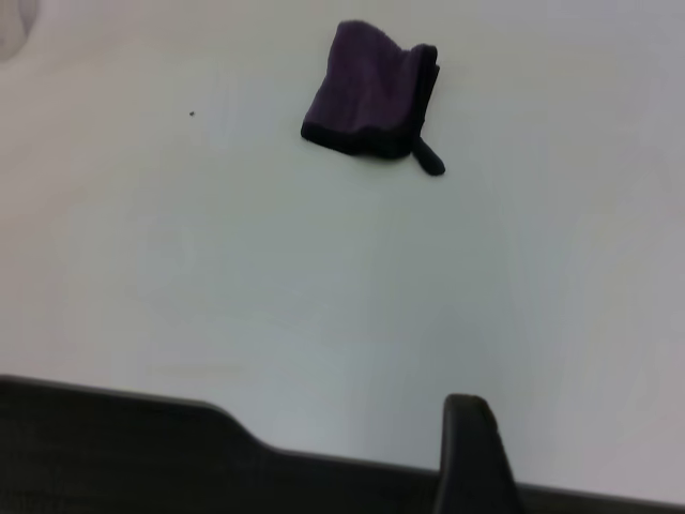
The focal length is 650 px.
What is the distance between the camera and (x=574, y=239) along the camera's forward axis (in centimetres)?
52.3

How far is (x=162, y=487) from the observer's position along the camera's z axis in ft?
1.426

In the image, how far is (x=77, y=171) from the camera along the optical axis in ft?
1.766

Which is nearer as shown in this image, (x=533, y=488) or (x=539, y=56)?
(x=533, y=488)

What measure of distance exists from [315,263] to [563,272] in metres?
0.194

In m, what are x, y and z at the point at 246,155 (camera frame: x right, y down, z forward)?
(-0.076, -0.090, 0.549)

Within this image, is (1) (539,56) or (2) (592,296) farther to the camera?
(1) (539,56)

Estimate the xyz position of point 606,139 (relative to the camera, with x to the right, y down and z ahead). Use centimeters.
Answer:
(23.2, -10.6, 56.5)

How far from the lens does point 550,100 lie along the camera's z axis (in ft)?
1.909

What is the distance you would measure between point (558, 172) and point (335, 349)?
0.799ft

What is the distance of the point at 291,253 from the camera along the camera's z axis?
1.679 ft

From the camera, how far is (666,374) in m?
0.478

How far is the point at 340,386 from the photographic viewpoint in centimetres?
46.8

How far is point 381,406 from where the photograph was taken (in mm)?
463

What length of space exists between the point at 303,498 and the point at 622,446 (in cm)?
22.3

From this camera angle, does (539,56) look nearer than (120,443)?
No

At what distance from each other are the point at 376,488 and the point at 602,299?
22.5cm

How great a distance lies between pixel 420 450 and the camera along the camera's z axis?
0.450 metres

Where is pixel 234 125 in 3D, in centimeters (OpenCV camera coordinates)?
(-8.8, -11.8, 56.2)

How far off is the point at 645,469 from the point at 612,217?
197 mm

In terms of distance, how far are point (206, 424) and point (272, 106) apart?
0.277 metres
